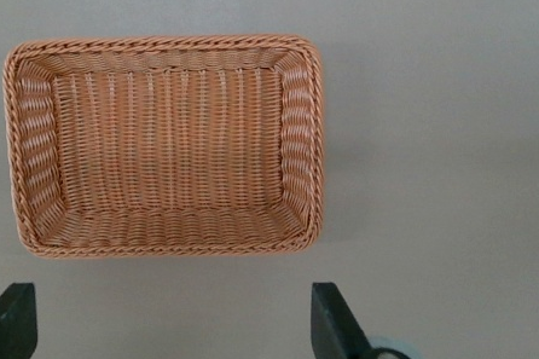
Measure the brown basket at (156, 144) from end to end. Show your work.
Actual size: about 33.6 cm
Edges: (10, 150), (322, 142)
Apparent size = sqrt((322 - 10)^2 + (150 - 142)^2) = 312 px
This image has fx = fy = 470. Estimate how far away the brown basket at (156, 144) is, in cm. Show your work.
Distance = focal length * actual size / apparent size = 470 * 33.6 / 312 = 50.6 cm
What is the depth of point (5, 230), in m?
0.573
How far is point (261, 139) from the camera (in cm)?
56.1
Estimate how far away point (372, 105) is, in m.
0.561
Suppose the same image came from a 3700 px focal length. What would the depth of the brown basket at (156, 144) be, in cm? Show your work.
Distance = focal length * actual size / apparent size = 3700 * 33.6 / 312 = 398.5 cm
